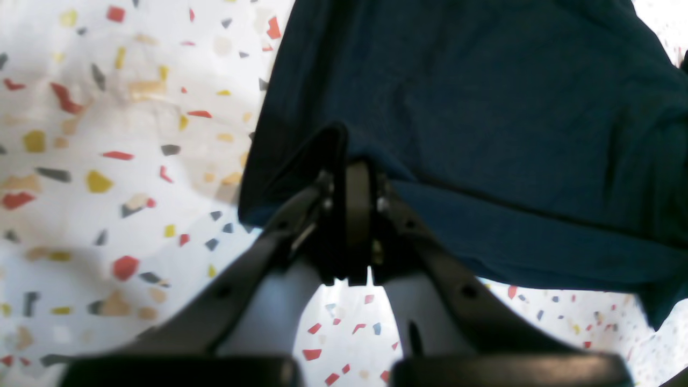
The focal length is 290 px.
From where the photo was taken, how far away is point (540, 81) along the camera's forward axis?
0.29 meters

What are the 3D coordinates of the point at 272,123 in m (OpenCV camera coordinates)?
(-0.052, -0.049, 0.197)

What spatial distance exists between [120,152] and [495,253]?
0.28 metres

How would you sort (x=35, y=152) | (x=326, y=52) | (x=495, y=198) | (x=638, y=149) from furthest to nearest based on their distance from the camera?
(x=638, y=149) > (x=495, y=198) > (x=326, y=52) > (x=35, y=152)

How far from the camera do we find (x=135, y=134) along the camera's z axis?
0.557ft

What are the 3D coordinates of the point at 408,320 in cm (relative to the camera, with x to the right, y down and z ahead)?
(1.7, 3.5, 8.3)

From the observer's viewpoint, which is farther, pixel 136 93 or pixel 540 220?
pixel 540 220

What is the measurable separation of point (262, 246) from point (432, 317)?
0.05m

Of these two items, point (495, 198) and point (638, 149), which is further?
point (638, 149)

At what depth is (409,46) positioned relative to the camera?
0.764 ft

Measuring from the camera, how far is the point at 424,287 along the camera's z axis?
0.07 meters

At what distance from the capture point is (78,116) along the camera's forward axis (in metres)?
0.16

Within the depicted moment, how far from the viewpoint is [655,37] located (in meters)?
0.34

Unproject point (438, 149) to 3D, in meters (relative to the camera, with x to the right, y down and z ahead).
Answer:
(0.076, -0.040, 0.249)

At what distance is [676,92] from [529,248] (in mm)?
308

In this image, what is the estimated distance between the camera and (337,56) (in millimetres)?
212

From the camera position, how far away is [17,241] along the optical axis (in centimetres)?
15.0

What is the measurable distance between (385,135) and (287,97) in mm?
78

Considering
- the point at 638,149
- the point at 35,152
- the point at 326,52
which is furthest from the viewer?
the point at 638,149

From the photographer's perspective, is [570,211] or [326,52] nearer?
[326,52]

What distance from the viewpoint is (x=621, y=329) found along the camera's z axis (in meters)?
0.35

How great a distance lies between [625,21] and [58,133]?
1.716 feet

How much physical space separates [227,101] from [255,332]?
6.44 inches
